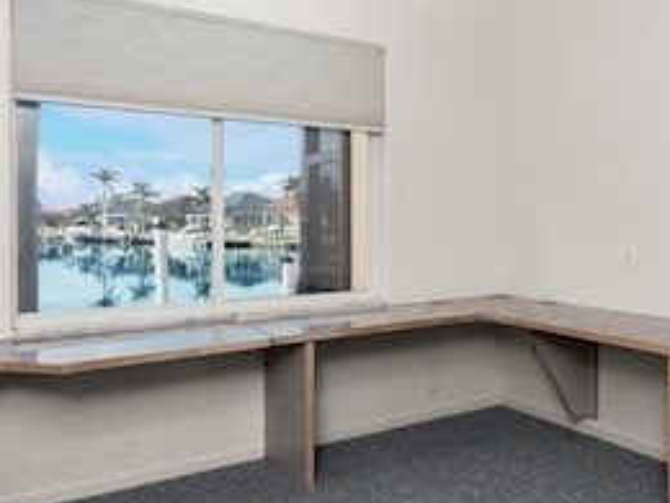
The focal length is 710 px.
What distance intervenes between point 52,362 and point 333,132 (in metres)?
1.92

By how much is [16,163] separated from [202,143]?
0.80 meters

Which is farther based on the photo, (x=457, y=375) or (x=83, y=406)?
(x=457, y=375)

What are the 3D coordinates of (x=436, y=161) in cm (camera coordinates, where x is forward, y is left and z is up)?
(435, -64, 56)

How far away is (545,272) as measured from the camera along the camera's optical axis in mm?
4282

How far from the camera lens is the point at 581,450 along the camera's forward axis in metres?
3.66

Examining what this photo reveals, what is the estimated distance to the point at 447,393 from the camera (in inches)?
176

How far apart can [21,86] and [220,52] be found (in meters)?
0.86

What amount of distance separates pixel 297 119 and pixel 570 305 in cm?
187

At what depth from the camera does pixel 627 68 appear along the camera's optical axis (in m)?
3.57

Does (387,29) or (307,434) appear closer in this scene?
(307,434)

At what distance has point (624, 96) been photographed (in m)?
3.59

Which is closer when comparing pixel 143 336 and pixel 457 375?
pixel 143 336

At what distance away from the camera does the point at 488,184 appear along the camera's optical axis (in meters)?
4.50

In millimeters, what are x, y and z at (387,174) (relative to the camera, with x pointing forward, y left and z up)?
(4221, -333, 458)

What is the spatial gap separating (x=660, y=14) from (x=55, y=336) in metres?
3.25

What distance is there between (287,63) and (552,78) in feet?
5.12

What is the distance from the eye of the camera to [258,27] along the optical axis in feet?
12.6

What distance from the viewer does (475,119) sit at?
14.6 feet

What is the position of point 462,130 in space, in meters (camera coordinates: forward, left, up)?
(4.41, -0.82, 0.77)

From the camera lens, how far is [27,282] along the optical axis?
3.62m
